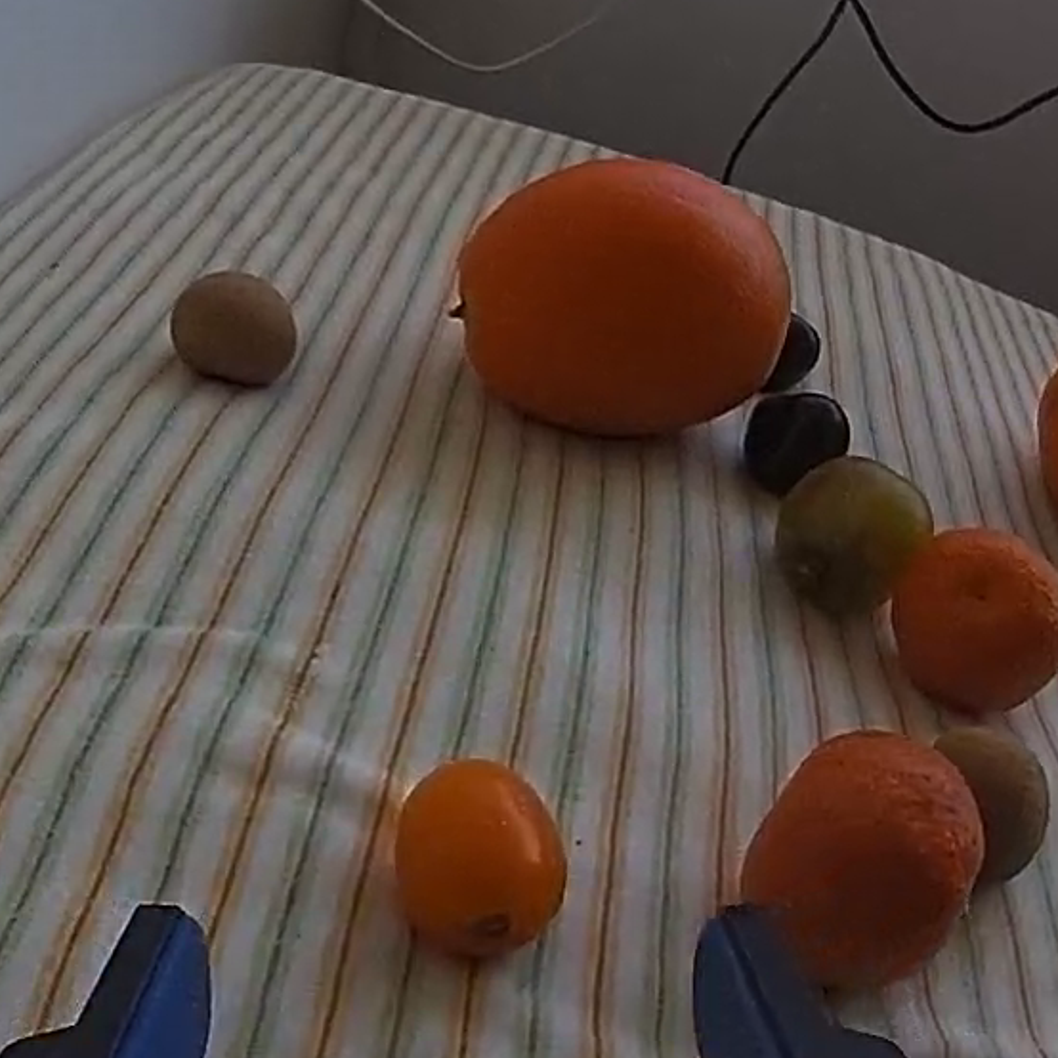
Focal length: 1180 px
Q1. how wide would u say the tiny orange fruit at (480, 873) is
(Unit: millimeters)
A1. 23 millimeters.

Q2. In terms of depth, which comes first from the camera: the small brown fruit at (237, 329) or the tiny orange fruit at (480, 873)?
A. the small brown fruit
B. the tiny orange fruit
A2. B. the tiny orange fruit

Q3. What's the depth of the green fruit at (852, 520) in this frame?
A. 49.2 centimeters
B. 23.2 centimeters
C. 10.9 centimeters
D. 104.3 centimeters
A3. B. 23.2 centimeters

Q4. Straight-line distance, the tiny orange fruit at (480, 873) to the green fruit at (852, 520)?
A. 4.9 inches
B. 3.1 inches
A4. A. 4.9 inches

